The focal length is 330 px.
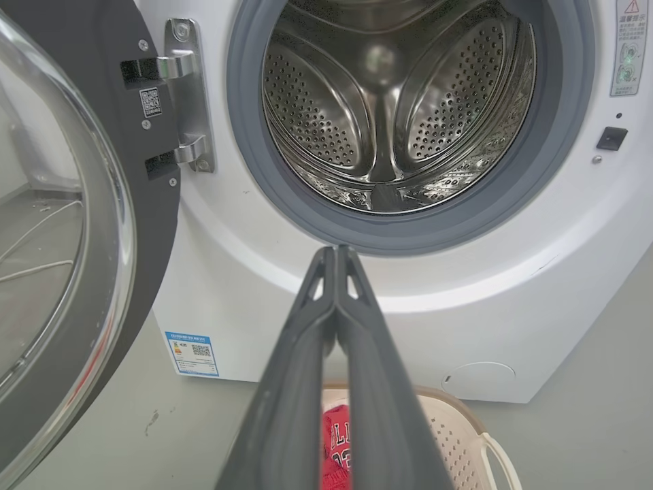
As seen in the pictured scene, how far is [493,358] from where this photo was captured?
498mm

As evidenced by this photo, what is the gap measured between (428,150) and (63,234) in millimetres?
677

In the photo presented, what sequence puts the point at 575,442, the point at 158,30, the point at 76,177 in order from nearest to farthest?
the point at 76,177
the point at 158,30
the point at 575,442

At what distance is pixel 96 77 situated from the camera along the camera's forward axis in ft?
0.740

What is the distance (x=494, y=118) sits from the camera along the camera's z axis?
0.663 m

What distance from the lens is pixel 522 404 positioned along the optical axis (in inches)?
23.35

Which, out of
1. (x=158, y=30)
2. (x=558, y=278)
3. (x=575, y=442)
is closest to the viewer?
(x=158, y=30)

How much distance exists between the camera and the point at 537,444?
536 mm

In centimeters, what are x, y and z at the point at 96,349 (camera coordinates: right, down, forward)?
(-13.9, 6.3, 20.8)

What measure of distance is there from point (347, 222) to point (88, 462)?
53.2 centimetres

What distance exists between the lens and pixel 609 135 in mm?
308

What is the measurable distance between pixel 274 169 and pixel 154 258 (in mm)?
147

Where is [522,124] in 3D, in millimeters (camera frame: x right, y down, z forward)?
(221, -136, 364)

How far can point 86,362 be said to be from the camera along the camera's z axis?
208mm

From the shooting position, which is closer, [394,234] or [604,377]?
[394,234]

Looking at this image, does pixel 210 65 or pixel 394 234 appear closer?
pixel 210 65

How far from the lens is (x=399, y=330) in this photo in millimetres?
471

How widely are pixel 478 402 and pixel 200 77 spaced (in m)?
0.650

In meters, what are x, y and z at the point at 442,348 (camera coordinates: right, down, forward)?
(0.170, 0.152, 0.490)

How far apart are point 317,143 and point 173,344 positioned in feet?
1.589

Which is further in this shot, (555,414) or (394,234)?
(555,414)

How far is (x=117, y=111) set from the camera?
0.809 ft

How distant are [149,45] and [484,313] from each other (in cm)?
46.1
